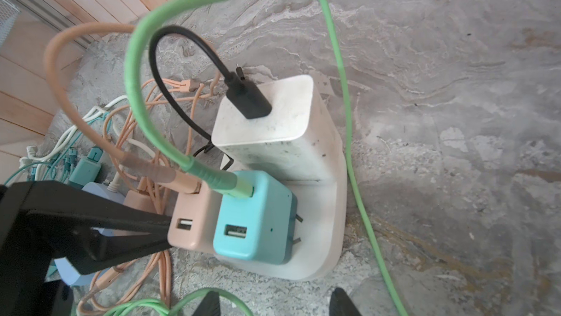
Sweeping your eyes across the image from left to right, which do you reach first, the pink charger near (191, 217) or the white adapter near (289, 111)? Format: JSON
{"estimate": "the pink charger"}
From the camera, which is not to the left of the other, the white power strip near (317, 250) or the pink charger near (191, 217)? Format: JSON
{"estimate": "the white power strip"}
